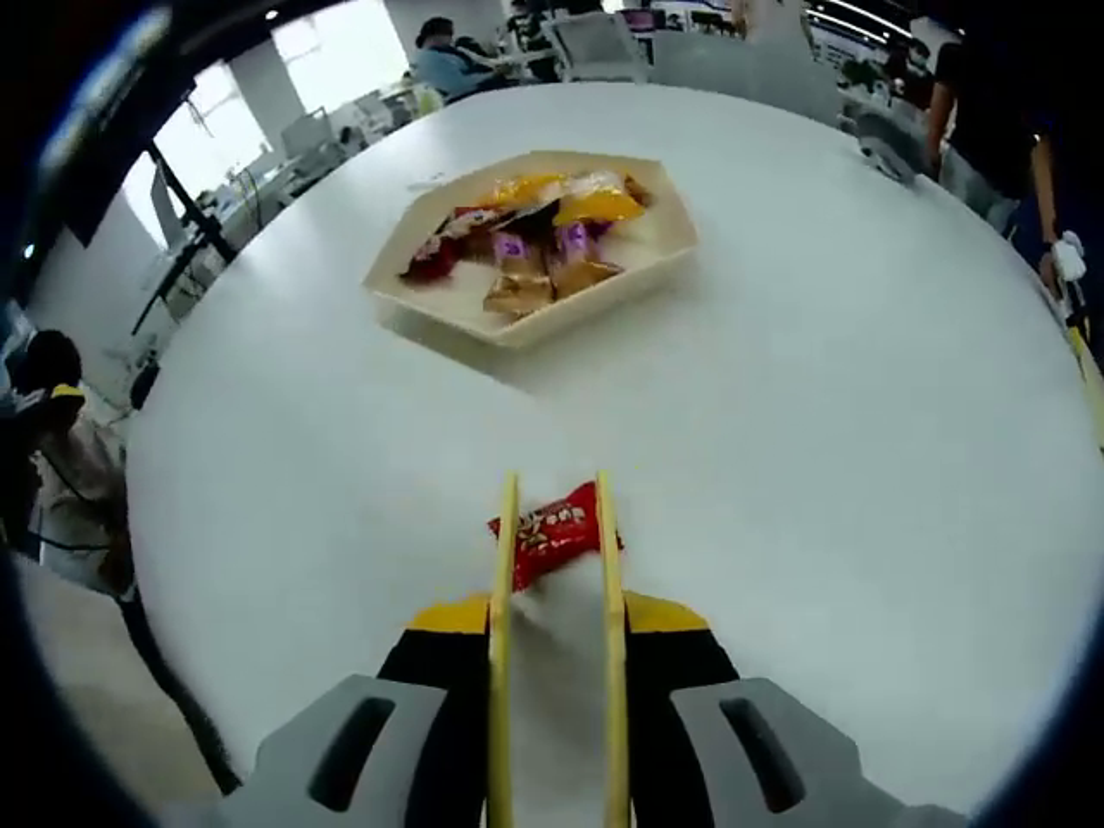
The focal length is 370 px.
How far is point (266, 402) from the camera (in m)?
0.206
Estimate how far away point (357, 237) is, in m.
0.295
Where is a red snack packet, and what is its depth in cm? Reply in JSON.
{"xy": [558, 533], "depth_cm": 13.2}
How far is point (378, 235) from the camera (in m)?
0.285
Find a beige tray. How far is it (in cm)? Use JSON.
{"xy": [649, 245], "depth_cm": 19.9}
